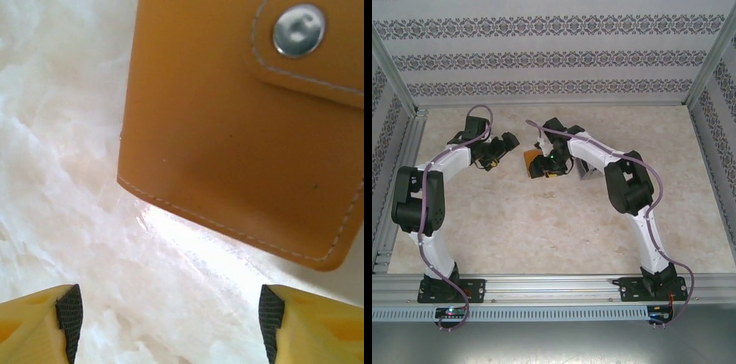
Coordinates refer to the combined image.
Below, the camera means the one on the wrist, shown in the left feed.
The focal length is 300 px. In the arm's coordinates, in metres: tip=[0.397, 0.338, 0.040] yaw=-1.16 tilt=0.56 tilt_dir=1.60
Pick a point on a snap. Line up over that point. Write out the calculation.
Snap: pixel (298, 31)
Going straight down, the gripper lands at: (206, 261)
Error right in the image ≈ 0.030 m
Error up in the image ≈ 0.073 m
Image right, in the arm's axes = (cos(yaw), sin(yaw)) = (cos(-1.16), sin(-1.16)) = (0.399, -0.917)
Image up, in the arm's axes = (-sin(yaw), cos(yaw)) = (0.917, 0.399)
Move = error right * image right + error up * image up = 0.030 * (0.399, -0.917) + 0.073 * (0.917, 0.399) = (0.079, 0.002) m
New position = tip + move = (0.397, 0.338) + (0.079, 0.002) = (0.476, 0.340) m
Distance to move = sqrt(0.079^2 + 0.002^2) = 0.079 m
Already lined up (within 0.02 m)? 0.079 >= 0.02, so no
